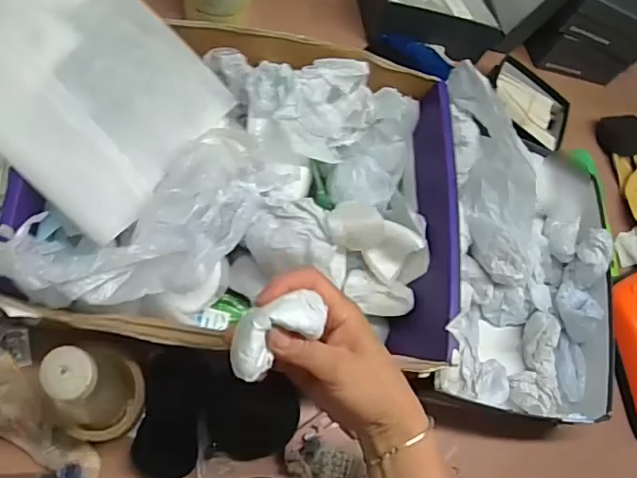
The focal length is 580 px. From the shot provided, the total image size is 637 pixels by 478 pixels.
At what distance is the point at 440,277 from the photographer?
1.755ft

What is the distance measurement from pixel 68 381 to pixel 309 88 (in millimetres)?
348

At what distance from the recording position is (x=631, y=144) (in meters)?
0.87

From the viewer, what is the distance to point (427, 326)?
1.777 ft

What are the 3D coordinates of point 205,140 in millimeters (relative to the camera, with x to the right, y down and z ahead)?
(-103, -94, 545)

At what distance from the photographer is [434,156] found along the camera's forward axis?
0.59 meters

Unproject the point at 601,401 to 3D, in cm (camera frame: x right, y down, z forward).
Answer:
(35.1, 16.2, 61.8)

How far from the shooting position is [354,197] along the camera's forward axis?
585mm

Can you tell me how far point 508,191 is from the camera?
0.62 m

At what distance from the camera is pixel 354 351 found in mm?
381

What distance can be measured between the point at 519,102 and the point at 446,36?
0.14 metres

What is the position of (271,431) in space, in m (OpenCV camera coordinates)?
(-0.044, 0.196, 0.574)

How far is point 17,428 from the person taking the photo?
1.605 ft

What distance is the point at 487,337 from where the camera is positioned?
0.69m
